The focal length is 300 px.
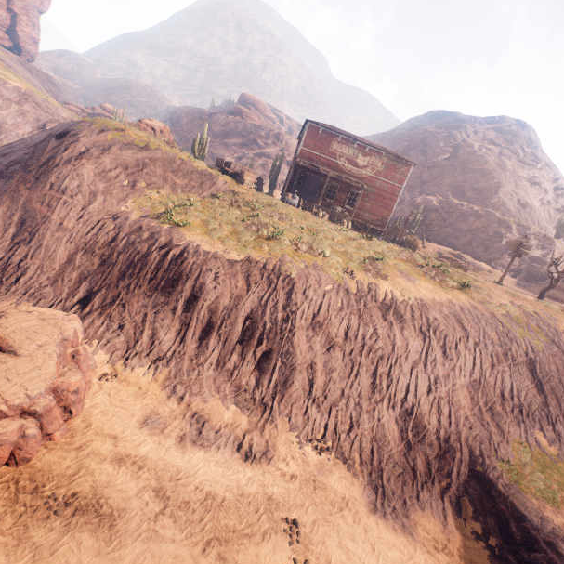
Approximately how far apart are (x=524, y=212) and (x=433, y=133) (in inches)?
910

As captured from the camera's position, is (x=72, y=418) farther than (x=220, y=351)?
No

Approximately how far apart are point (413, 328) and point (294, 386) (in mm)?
5567

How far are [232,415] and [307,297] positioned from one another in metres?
5.23

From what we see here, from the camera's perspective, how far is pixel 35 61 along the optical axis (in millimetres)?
65604

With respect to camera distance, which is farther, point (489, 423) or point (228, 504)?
point (489, 423)

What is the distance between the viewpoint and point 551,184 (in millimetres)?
53123

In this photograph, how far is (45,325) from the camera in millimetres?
8281

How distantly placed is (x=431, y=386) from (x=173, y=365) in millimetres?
9842

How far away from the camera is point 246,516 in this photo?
7.23 meters

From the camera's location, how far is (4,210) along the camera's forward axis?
1369 centimetres

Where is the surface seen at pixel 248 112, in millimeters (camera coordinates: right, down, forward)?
(-6821, -34387, 61122)

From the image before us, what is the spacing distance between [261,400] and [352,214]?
19363 millimetres

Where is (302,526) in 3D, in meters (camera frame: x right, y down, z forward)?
(0.52, 6.23, 7.47)

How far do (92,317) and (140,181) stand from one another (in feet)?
28.3

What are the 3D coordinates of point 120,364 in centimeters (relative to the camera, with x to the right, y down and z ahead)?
(-573, 294, 1043)

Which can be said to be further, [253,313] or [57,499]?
[253,313]

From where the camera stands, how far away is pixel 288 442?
9.75m

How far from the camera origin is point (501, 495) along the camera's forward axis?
30.9 ft

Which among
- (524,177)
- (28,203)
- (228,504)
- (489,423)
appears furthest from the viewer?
(524,177)

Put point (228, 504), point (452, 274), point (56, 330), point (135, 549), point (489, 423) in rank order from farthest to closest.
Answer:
point (452, 274) > point (489, 423) > point (56, 330) > point (228, 504) > point (135, 549)

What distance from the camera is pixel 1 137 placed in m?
31.4

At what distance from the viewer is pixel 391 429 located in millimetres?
10614
